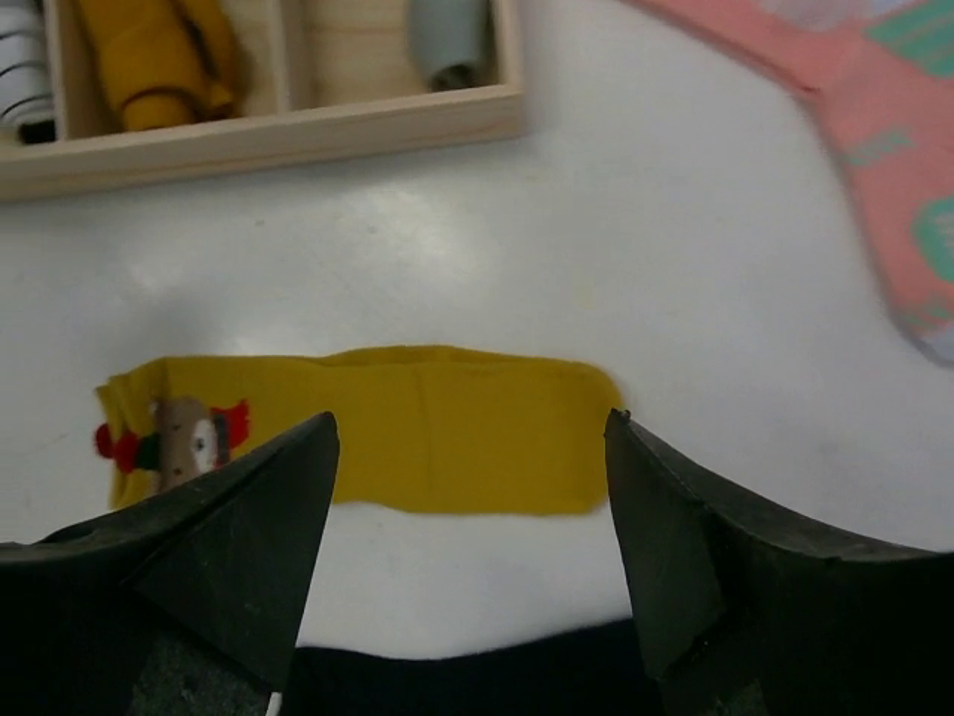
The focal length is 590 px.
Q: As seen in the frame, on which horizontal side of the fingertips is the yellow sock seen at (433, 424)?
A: left
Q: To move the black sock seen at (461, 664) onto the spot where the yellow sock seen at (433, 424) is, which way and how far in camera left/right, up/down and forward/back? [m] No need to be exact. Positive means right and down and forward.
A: -0.01, -0.13, 0.00
